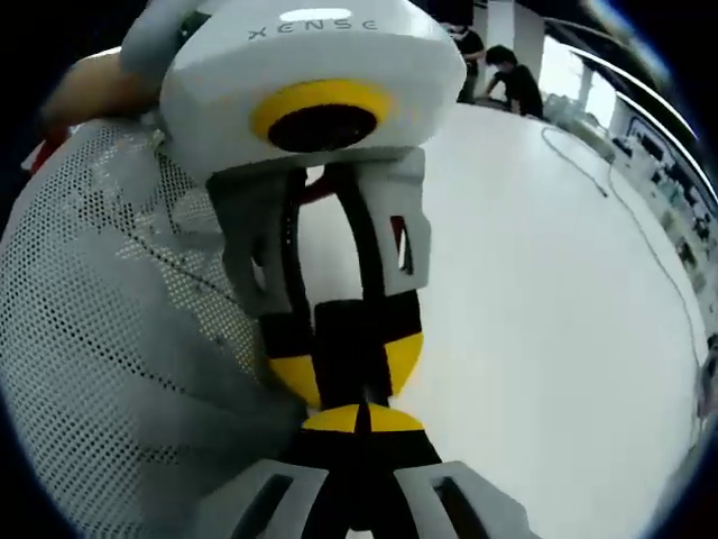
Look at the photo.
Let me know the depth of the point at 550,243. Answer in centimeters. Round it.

Around 20 centimeters

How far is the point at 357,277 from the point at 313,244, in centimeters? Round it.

Around 6 centimeters

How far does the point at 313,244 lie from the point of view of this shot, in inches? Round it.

Around 8 inches

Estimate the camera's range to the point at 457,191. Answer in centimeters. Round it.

Around 25 centimeters

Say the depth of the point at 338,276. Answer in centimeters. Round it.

Around 19 centimeters

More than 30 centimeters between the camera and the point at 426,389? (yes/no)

No

